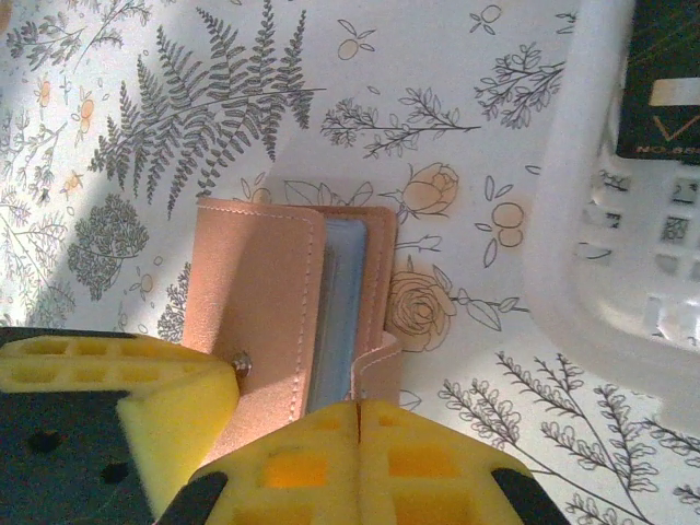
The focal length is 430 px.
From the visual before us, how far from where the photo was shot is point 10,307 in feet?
0.933

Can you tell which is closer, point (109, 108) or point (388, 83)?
point (388, 83)

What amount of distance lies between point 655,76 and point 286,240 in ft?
0.336

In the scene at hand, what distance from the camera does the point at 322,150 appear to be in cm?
16.1

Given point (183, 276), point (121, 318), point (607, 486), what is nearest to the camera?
point (607, 486)

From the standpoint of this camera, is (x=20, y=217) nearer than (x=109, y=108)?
No

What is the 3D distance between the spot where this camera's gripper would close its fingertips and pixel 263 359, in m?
0.049

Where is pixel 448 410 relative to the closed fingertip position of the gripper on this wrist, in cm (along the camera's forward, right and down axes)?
(3.7, 2.8, 1.0)

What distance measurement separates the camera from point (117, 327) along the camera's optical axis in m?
0.221

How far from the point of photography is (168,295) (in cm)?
20.1

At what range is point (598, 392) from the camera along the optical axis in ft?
0.364

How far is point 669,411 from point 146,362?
0.138 metres

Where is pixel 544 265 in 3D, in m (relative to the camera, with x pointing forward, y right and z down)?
(0.082, 0.037, 0.001)

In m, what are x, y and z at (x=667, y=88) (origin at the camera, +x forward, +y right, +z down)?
(0.099, 0.074, -0.041)

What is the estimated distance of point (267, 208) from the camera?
0.434 ft

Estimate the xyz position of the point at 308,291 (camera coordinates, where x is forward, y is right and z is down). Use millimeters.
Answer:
(122, -13, 8)

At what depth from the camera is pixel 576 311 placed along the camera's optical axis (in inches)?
3.12

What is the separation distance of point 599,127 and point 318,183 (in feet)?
0.329

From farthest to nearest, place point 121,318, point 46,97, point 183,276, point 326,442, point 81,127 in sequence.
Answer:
point 46,97, point 81,127, point 121,318, point 183,276, point 326,442

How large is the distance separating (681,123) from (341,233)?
3.56 inches

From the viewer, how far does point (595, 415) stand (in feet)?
0.364

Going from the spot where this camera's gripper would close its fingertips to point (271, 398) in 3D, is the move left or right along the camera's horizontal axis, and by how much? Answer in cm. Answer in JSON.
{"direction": "left", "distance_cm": 2.6}

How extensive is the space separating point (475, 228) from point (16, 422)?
12.5cm

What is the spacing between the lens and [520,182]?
0.124 meters

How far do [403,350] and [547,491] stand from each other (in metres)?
0.056

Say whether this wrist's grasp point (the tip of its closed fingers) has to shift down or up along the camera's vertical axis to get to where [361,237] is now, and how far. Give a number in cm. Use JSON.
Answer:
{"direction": "up", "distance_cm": 4.3}

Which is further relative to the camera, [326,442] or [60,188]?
[60,188]
